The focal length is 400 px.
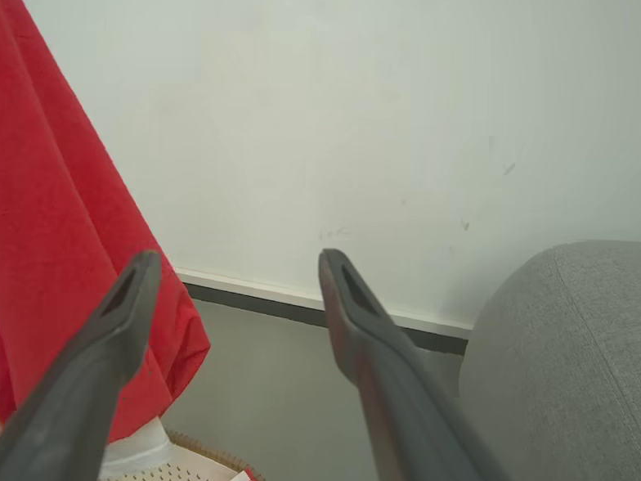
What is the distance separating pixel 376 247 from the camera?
659 millimetres

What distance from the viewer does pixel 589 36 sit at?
18.89 inches

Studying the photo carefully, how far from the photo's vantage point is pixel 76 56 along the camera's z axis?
0.583 meters

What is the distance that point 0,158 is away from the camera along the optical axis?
15.3 centimetres

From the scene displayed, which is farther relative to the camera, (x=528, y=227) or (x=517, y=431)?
(x=528, y=227)

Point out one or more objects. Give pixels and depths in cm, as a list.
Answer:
- sofa (629, 352): 32.3 cm

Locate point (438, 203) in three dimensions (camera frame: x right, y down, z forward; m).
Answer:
(0.168, -0.053, 0.604)

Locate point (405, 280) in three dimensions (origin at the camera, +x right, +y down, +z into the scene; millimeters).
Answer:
(137, 66, 678)

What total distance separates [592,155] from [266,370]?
55.3 cm

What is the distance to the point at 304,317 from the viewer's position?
0.757 metres

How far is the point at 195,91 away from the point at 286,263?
32.3cm

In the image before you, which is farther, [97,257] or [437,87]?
[437,87]

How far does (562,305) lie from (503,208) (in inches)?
8.92

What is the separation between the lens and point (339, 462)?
1.808 feet

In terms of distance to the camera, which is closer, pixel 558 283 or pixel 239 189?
pixel 558 283

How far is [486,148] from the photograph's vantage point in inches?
21.93

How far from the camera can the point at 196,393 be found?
24.12 inches

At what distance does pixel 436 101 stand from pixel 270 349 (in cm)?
47.7
